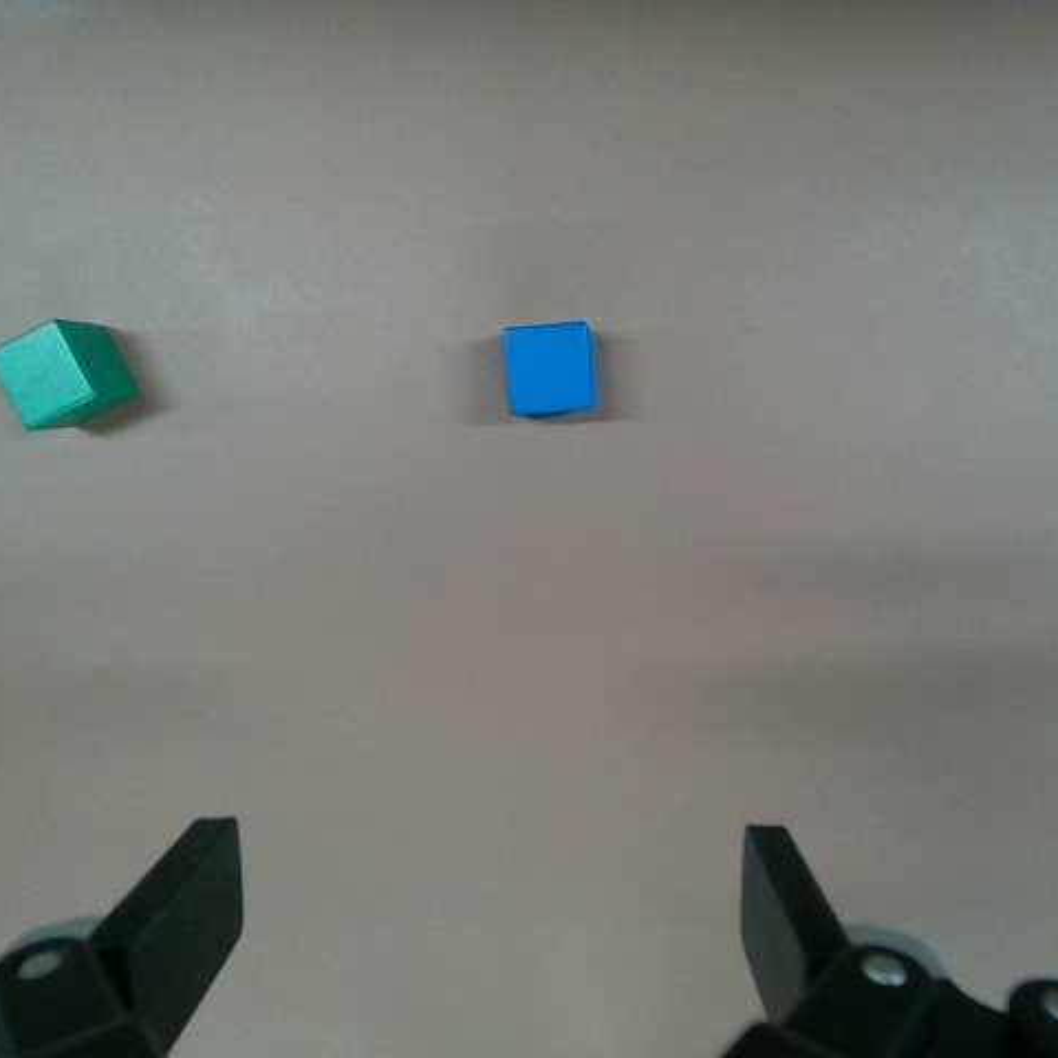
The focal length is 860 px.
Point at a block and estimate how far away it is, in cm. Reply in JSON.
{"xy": [62, 375], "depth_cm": 48.2}
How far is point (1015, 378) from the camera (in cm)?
52.7
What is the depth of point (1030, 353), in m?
0.524
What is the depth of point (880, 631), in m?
0.555
